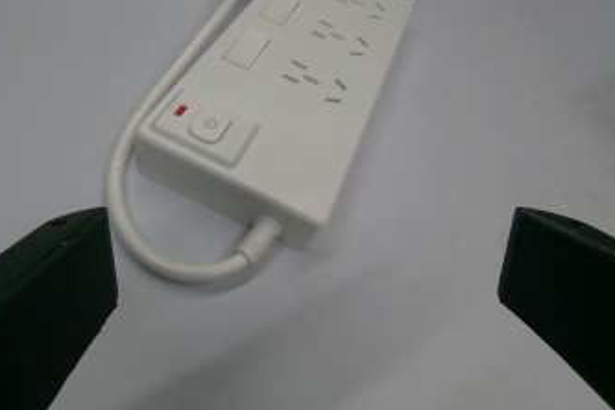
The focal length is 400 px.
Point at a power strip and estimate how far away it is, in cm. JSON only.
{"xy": [250, 135], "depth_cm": 17.3}
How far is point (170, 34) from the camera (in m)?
0.230
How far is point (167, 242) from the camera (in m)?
0.166
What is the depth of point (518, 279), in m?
0.088
